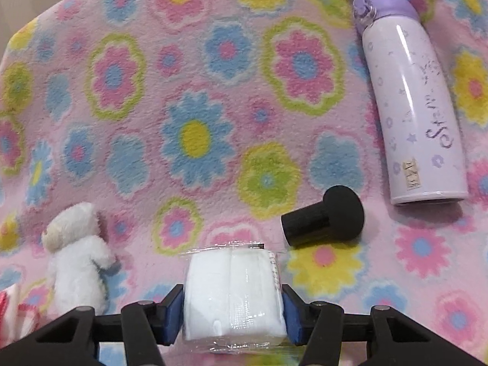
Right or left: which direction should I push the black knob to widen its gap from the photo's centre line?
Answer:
right
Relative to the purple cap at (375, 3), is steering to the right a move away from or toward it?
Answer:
toward
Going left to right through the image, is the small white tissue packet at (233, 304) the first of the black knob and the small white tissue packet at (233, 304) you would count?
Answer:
yes
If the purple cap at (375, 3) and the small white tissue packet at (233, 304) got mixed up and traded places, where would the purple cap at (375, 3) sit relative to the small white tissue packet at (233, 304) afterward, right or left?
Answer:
left
